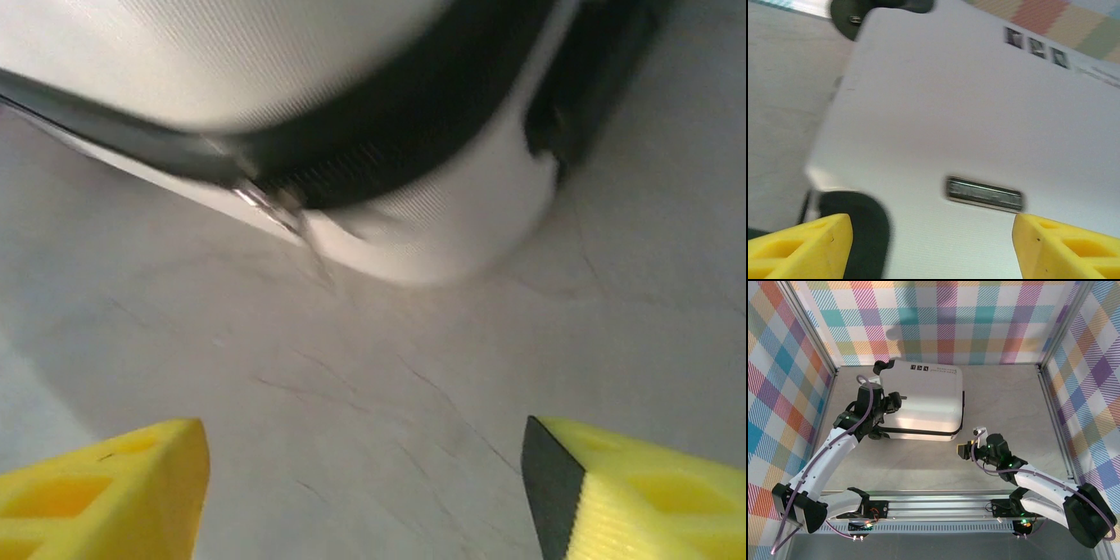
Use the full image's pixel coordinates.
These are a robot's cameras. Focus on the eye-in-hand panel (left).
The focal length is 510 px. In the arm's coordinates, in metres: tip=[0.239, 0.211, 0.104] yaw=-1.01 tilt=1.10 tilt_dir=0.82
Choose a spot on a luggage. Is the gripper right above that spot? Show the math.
Luggage: pixel (272, 58)
Where the gripper would land: (491, 501)
Gap right in the picture ≈ 0.005 m (as if seen from straight overhead; perspective puts the point's pixel left of the landing spot)
Gap up in the picture ≈ 0.056 m
Picture right, in the arm's axes = (cos(yaw), sin(yaw)) = (cos(-1.01), sin(-1.01)) = (0.532, -0.847)
Picture up, in the arm's axes = (-sin(yaw), cos(yaw)) = (0.847, 0.532)
Move = gap right × picture right + gap up × picture up = 0.005 × (0.532, -0.847) + 0.056 × (0.847, 0.532) = (0.050, 0.026) m
Target = tip + move = (0.239, 0.211) + (0.050, 0.026) = (0.289, 0.237) m
Distance to move = √(0.050² + 0.026²) = 0.056 m
Lined up (within 0.02 m)? 0.056 ≥ 0.02, so no
